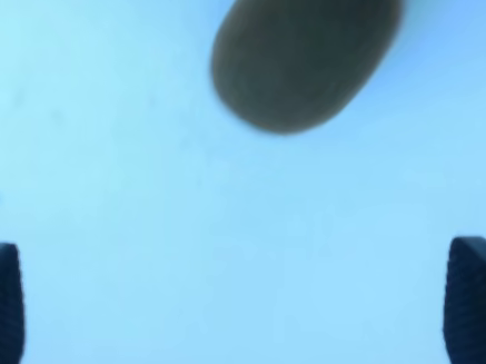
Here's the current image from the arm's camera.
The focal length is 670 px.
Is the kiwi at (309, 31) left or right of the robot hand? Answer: With the gripper as reference, the kiwi at (309, 31) sits to the right.
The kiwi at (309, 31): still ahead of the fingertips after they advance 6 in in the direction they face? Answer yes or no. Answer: no
